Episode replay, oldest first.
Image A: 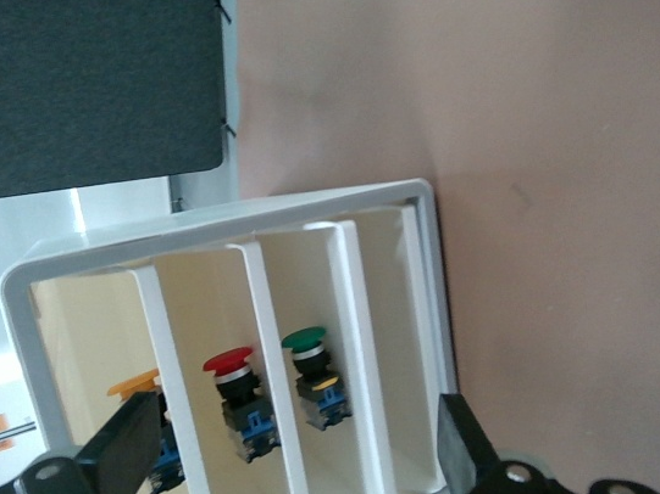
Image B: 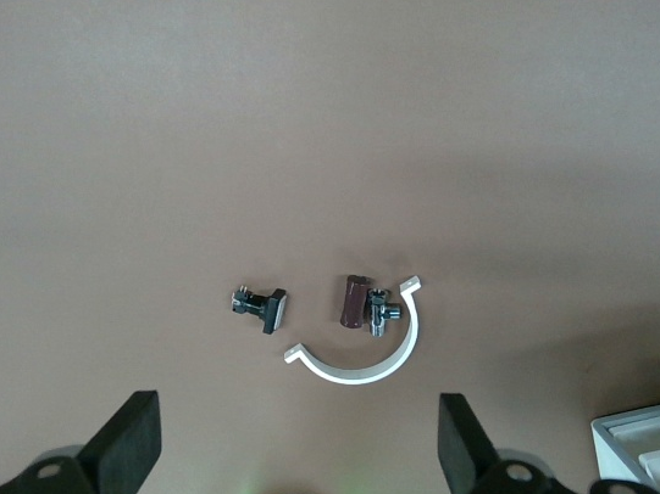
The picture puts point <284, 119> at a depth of 54 cm.
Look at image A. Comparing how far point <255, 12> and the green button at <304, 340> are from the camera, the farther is point <255, 12>.
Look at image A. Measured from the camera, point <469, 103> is 33 cm away.
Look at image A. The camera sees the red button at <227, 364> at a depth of 34 cm.
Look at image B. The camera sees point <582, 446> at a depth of 66 cm.
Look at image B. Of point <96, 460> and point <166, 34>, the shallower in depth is point <96, 460>.
